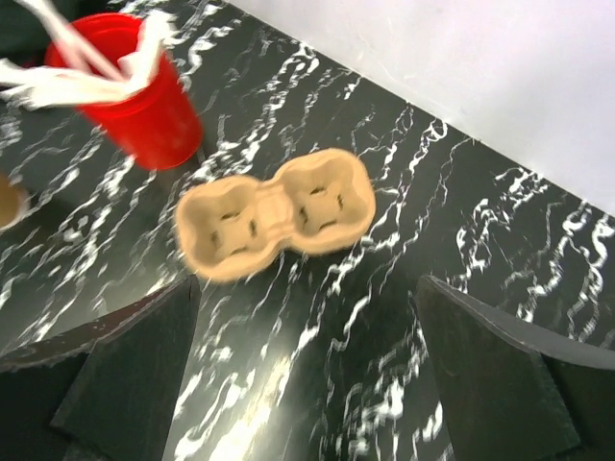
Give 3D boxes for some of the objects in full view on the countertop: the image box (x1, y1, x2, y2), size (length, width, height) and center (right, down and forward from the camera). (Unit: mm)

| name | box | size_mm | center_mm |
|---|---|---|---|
| tan pulp tray | [175, 149, 376, 281] | [214, 110, 80] | [-35, -11, 445] |

